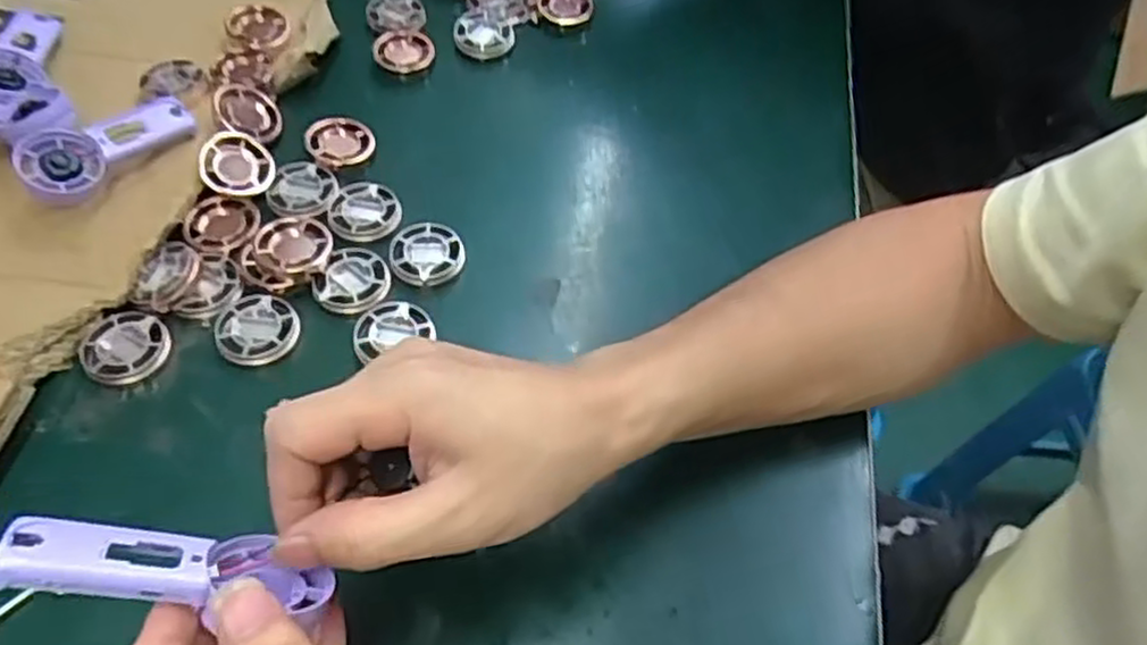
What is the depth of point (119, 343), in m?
0.396
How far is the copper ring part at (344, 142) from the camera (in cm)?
48.2
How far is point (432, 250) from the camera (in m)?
0.439
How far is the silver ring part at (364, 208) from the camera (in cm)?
45.7
